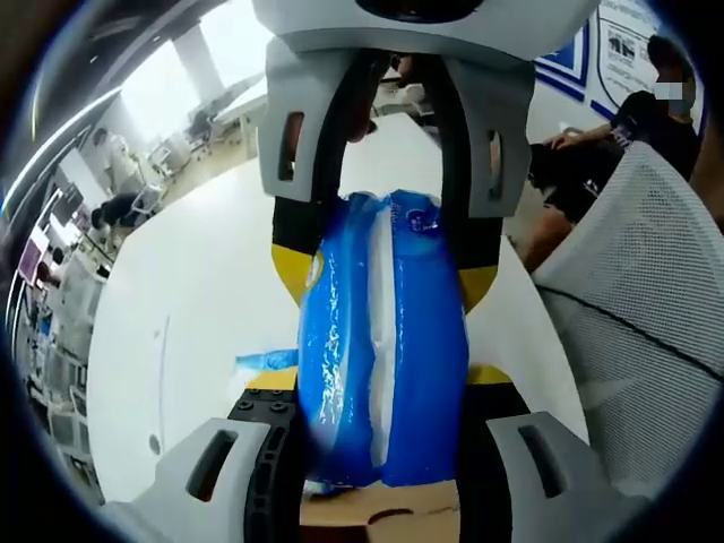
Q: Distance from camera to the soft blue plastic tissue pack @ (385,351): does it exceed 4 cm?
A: Yes
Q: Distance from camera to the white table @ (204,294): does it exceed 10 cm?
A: Yes
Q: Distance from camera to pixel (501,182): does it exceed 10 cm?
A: No
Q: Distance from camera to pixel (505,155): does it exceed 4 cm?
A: Yes
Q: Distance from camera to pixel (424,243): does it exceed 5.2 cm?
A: Yes
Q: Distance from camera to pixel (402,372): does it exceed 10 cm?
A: No
